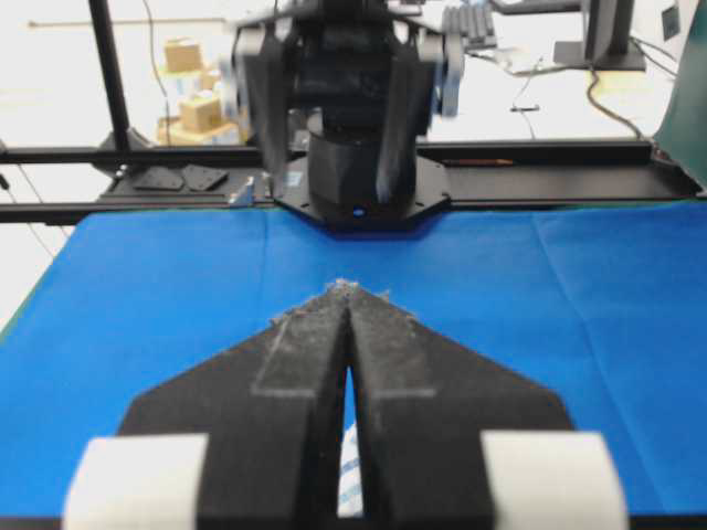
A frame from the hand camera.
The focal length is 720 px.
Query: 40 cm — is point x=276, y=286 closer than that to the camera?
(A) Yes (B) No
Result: B
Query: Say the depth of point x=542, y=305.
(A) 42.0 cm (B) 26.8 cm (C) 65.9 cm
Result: C
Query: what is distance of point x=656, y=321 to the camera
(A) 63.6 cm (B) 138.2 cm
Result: A
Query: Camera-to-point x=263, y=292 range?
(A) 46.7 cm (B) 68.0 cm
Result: B
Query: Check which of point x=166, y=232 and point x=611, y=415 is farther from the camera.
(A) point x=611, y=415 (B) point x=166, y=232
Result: B
